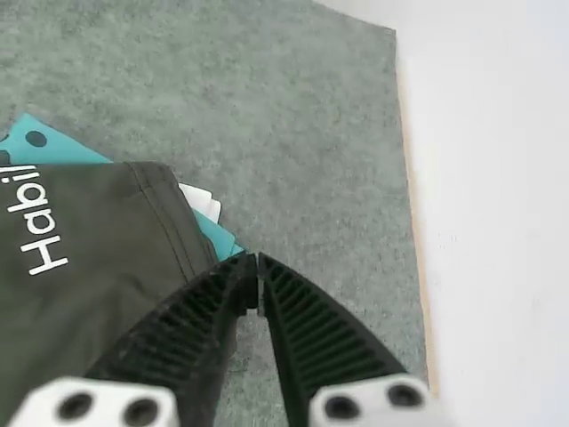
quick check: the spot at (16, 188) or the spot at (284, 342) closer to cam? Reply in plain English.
the spot at (284, 342)
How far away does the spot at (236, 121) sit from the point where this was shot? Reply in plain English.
The spot at (236, 121) sits about 36.3 cm away.
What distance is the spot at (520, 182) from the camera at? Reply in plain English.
About 37.5 cm.
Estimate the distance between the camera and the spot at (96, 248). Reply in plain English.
The depth is 24.6 cm.
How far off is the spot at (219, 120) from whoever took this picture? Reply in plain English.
Estimated at 35.5 cm.
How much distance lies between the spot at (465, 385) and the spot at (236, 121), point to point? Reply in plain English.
Estimated: 34.3 cm.
